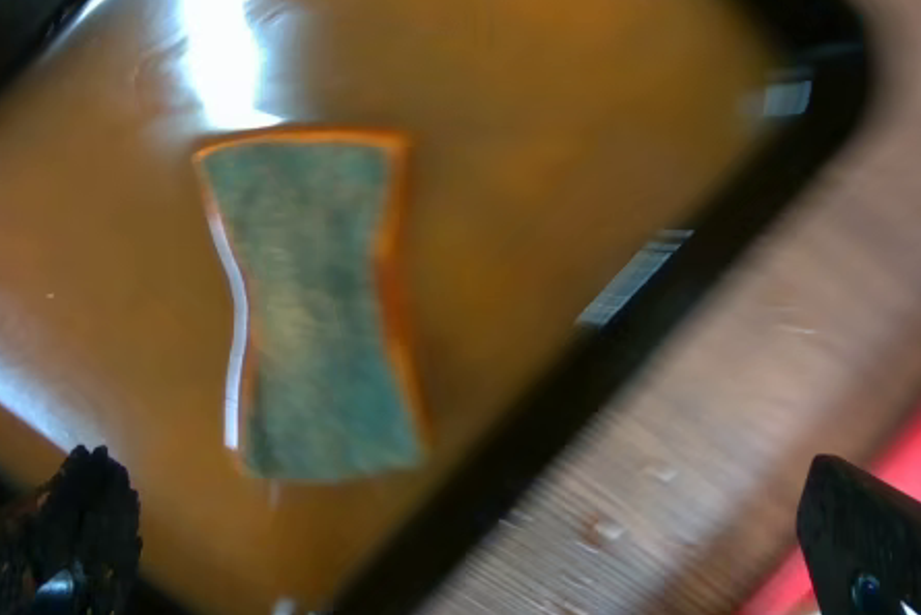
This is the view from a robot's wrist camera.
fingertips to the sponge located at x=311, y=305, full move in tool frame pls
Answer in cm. Left 4.9 centimetres, down 3.6 centimetres and forward 11.5 centimetres.
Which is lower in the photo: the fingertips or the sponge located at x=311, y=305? The fingertips.
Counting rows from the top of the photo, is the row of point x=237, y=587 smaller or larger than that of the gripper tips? Larger.
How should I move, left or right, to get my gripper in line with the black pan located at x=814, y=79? Right.
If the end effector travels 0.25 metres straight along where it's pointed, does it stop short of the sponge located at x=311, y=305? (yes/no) No.
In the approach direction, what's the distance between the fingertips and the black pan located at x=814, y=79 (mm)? 171 millimetres.
